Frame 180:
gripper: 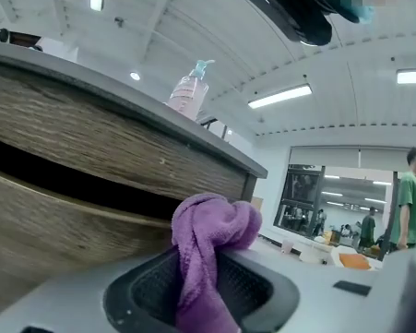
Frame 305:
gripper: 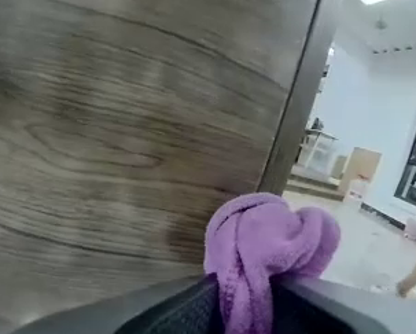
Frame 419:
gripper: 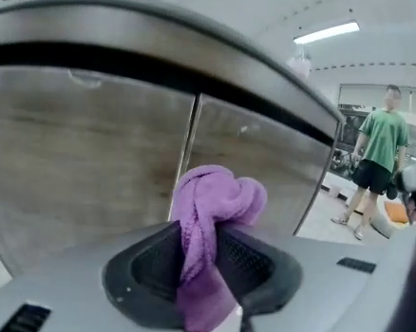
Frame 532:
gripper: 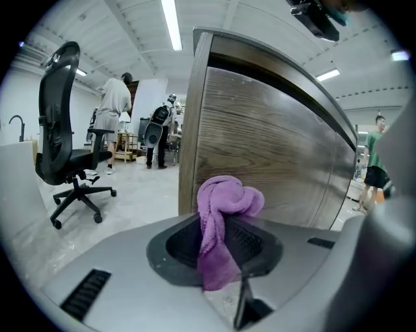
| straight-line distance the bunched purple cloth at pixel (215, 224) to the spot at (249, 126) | 0.12 meters |
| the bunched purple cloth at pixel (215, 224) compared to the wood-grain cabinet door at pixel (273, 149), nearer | the bunched purple cloth |
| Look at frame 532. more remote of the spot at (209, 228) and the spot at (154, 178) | the spot at (154, 178) |
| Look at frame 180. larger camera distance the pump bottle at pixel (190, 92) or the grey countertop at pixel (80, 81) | the pump bottle |
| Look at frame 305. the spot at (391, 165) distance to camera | 2.55 meters |
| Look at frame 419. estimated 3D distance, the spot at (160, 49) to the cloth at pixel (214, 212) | 0.17 meters |
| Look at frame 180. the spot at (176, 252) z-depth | 0.08 meters |
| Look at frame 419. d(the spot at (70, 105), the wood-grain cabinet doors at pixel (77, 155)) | 0.06 meters |
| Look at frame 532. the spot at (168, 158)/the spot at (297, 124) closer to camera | the spot at (297, 124) |
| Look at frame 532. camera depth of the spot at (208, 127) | 0.11 meters |
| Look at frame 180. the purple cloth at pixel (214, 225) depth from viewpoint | 0.09 meters |
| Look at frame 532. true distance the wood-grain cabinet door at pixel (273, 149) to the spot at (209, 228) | 0.13 meters |
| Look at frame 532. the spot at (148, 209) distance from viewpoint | 0.70 meters |
